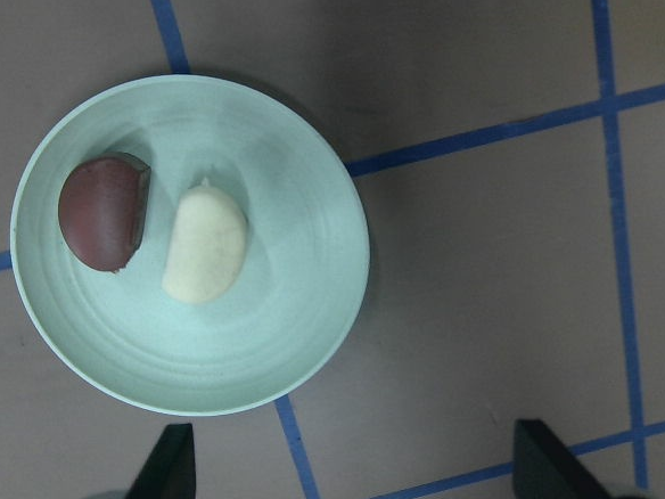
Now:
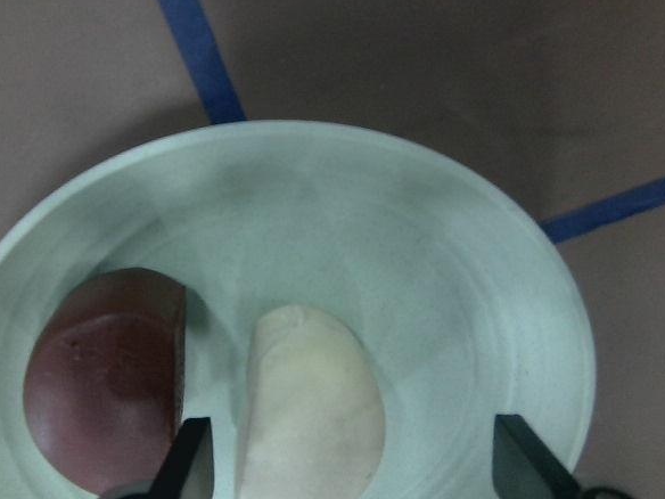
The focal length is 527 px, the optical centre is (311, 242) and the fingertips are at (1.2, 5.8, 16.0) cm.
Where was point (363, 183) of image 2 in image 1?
[250, 122]
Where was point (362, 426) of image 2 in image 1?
[230, 241]
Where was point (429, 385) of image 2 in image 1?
[285, 252]
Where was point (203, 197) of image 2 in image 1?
[165, 118]
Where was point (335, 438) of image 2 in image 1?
[215, 244]
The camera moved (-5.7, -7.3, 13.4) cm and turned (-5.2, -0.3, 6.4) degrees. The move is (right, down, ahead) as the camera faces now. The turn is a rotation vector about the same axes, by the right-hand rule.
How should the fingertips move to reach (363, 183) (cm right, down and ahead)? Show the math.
Same point in image 1: (250, 122)
Lens distortion: small
Without the rotation = (250, 122) rotated by (5.2, 0.3, -6.4) degrees = (235, 78)
Shift in x = 235 - 363 = -128 px
Pixels from centre = 235 - 311 = -76 px
Depth = (focal length · move right - pixels from centre · move ahead) / shift = (527 · (-5.7) - (-76) · 13.4) / (-128) = (-3003.9 - (-1018.4)) / (-128) = -1985.5 / (-128) = 15.5 cm
Right of the camera = (x - centre x) · depth / focal length = (363 - 311) · 15.5 / 527 = 1.5 cm
Down from the camera = (y - centre y) · depth / focal length = (183 - 242) · 15.5 / 527 = -1.7 cm
From the fingertips = (right, down, depth) - fingertips = (1.5, -1.7, 15.5) - (1.2, 5.8, 16.0) = (0.3, -7.5, -0.5) cm
If I closed now, would that point be between the fingertips? no
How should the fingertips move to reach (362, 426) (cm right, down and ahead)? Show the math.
Same point in image 1: (230, 241)
Lens distortion: small
Without the rotation = (230, 241) rotated by (5.2, 0.3, -6.4) degrees = (230, 202)
Shift in y = 202 - 426 = -224 px
Pixels from centre = 202 - 242 = -40 px
Depth = (focal length · move down - pixels from centre · move ahead) / shift = (527 · (-7.3) - (-40) · 13.4) / (-224) = (-3847.1 - (-536)) / (-224) = -3311.1 / (-224) = 14.8 cm
Right of the camera = (x - centre x) · depth / focal length = (362 - 311) · 14.8 / 527 = 1.4 cm
Down from the camera = (y - centre y) · depth / focal length = (426 - 242) · 14.8 / 527 = 5.2 cm
From the fingertips = (right, down, depth) - fingertips = (1.4, 5.2, 14.8) - (1.2, 5.8, 16.0) = (0.2, -0.6, -1.2) cm
If I closed now, would that point be between the fingertips? yes
